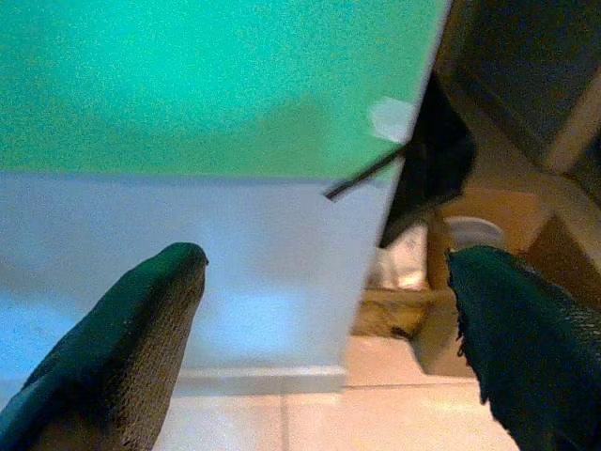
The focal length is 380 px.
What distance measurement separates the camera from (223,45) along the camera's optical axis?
0.314 metres

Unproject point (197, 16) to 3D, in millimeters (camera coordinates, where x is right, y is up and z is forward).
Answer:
(-81, 161, 298)

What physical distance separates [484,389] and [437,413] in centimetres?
83.5

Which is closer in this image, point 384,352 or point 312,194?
point 312,194

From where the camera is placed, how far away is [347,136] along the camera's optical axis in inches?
14.89

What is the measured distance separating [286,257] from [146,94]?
0.860 feet

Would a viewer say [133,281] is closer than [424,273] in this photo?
Yes

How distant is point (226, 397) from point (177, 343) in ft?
2.663

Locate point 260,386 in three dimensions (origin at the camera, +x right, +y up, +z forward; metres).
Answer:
(-0.083, -0.344, 0.789)

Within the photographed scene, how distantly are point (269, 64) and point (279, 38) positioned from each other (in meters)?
0.022

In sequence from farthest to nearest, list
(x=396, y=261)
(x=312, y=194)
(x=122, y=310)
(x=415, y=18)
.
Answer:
(x=396, y=261)
(x=312, y=194)
(x=415, y=18)
(x=122, y=310)

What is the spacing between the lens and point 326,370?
0.768 metres

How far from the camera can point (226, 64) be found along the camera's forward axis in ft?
1.065

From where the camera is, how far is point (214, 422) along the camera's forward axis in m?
0.774

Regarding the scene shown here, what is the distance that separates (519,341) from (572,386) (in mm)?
13

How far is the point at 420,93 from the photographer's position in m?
0.353

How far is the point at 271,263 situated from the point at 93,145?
25.4 cm

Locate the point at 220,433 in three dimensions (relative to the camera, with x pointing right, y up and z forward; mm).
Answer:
(-161, -427, 761)

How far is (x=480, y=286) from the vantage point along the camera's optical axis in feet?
0.287

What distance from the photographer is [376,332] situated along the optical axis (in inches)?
34.95

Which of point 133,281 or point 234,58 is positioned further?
point 234,58

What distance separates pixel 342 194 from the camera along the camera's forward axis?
1.422 feet

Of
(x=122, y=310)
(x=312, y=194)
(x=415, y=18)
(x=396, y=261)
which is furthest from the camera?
(x=396, y=261)
